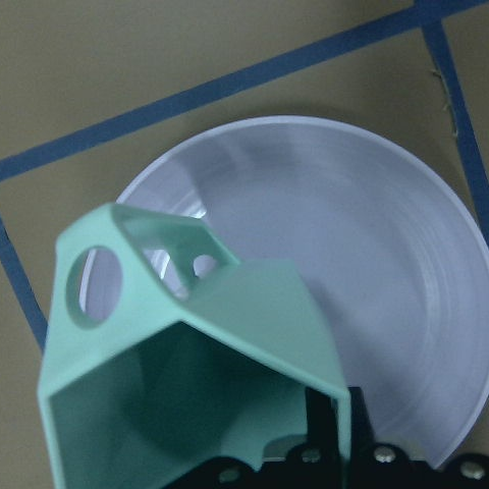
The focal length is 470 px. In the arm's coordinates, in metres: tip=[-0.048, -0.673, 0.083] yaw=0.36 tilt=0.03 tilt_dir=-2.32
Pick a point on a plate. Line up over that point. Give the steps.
Plate: pixel (377, 246)
Going straight down, the gripper lands at: (327, 336)
Gap right in the image ≈ 0.027 m
Gap up in the image ≈ 0.048 m
Image right, in the arm's axes = (cos(yaw), sin(yaw)) = (cos(0.36), sin(0.36)) = (0.936, 0.352)
Image up, in the arm's axes = (-sin(yaw), cos(yaw)) = (-0.352, 0.936)
Move = gap right × image right + gap up × image up = 0.027 × (0.936, 0.352) + 0.048 × (-0.352, 0.936) = (0.008, 0.054) m
Target = tip + move = (-0.048, -0.673) + (0.008, 0.054) = (-0.040, -0.619) m
Length of the move = √(0.008² + 0.054²) = 0.055 m
Lined up to begin with (within 0.02 m)? 0.055 ≥ 0.02, so no
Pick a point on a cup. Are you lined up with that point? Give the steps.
Cup: pixel (194, 358)
Going straight down, the gripper lands at: (327, 336)
Gap right in the image ≈ -0.060 m
Gap up in the image ≈ 0.002 m
Image right, in the arm's axes = (cos(yaw), sin(yaw)) = (cos(0.36), sin(0.36)) = (0.936, 0.352)
Image up, in the arm's axes = (-sin(yaw), cos(yaw)) = (-0.352, 0.936)
Move = gap right × image right + gap up × image up = -0.060 × (0.936, 0.352) + 0.002 × (-0.352, 0.936) = (-0.057, -0.019) m
Target = tip + move = (-0.048, -0.673) + (-0.057, -0.019) = (-0.105, -0.692) m
Length of the move = √((-0.057)² + (-0.019)²) = 0.060 m
Lined up (within 0.02 m)? 0.060 ≥ 0.02, so no
